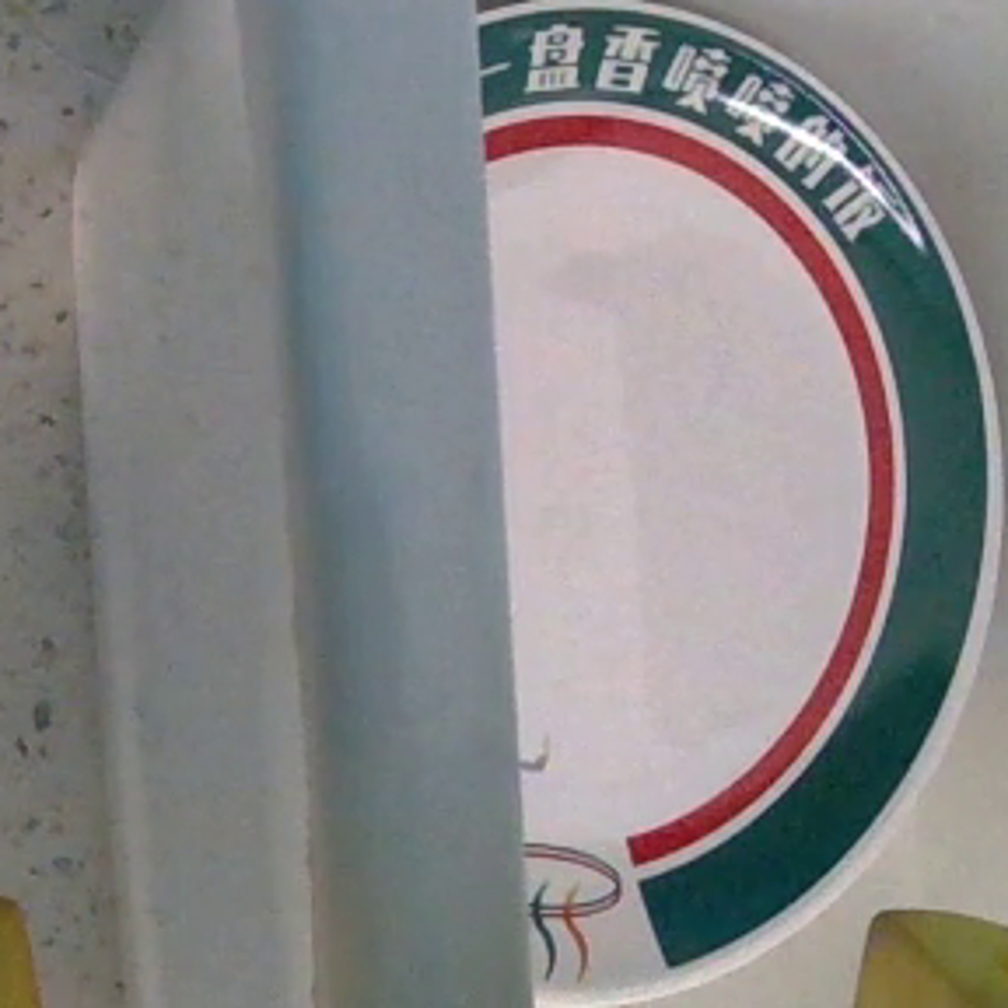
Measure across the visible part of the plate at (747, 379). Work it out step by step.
Physical span ≈ 17.2 cm
Edges: (727, 24), (774, 940)
Span in pixels = √((774 − 727)² + (940 − 24)²) = 917 px
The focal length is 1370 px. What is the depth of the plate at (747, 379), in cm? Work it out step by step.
Distance from the camera = focal length × physical span / span in pixels = 1370 × 17.2 / 917 = 25.7 cm
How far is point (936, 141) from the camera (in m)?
0.285
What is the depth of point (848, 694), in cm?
27.2
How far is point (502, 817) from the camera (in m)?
0.084
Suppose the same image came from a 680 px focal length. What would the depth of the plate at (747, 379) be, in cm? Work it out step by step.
Distance from the camera = focal length × physical span / span in pixels = 680 × 17.2 / 917 = 12.8 cm
